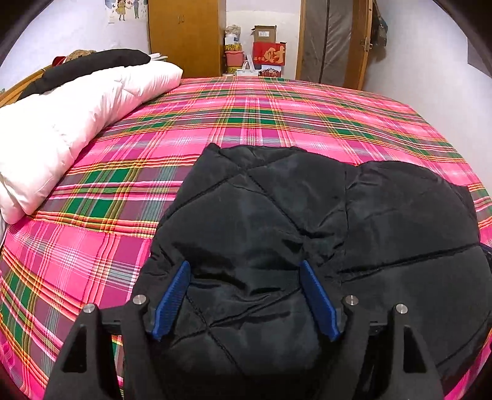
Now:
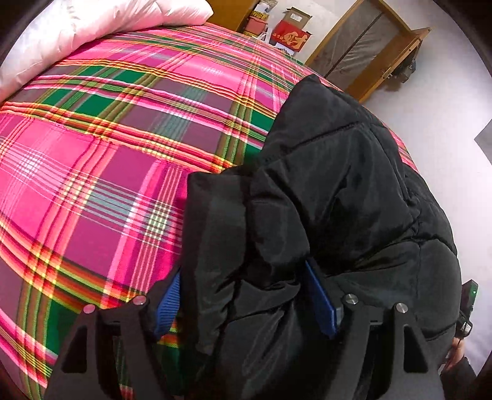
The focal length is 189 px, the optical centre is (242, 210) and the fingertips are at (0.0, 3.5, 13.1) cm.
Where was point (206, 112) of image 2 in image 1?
[175, 188]
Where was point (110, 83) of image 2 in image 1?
[107, 186]
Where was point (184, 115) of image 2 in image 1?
[159, 197]
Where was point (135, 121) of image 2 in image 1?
[128, 214]
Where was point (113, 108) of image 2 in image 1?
[113, 208]
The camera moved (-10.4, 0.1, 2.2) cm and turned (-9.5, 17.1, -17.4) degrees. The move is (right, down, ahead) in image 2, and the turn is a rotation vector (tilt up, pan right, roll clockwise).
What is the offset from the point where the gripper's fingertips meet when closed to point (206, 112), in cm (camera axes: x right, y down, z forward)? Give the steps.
In image 1: (175, 188)
Lens distortion: large, but it has little effect on this depth
Without the rotation = (175, 188) rotated by (9.5, -17.1, 17.4) degrees = (115, 115)
Parallax in x = 115 − 206 = -91 px
Pixels from centre = 115 − 242 = -127 px
Depth = (focal length × move right − pixels from centre × move ahead) / parallax = (189 × (-10.4) − (-127) × 2.2) / (-91) = (-1965.6 − (-279.4)) / (-91) = -1686.2 / (-91) = 18.5 cm
Right of the camera ≈ -4.0 cm
Down from the camera ≈ -10.7 cm
Offset = (right, down, depth) − fingertips = (-4.0, -10.7, 18.5) − (0.0, 3.5, 13.1) = (-4.0, -14.2, 5.4) cm
Is that point where the fingertips would close? no
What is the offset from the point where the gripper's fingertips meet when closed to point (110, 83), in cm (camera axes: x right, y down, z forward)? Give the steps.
In image 1: (107, 186)
Lens distortion: large, but it has little effect on this depth
Without the rotation = (107, 186) rotated by (9.5, -17.1, 17.4) degrees = (8, 72)
Parallax in x = 8 − 110 = -102 px
Pixels from centre = 8 − 242 = -234 px
Depth = (focal length × move right − pixels from centre × move ahead) / parallax = (189 × (-10.4) − (-234) × 2.2) / (-102) = (-1965.6 − (-514.8)) / (-102) = -1450.8 / (-102) = 14.2 cm
Right of the camera ≈ -15.6 cm
Down from the camera ≈ -14.9 cm
Offset = (right, down, depth) − fingertips = (-15.6, -14.9, 14.2) − (0.0, 3.5, 13.1) = (-15.6, -18.4, 1.1) cm
Is that point where the fingertips would close? no
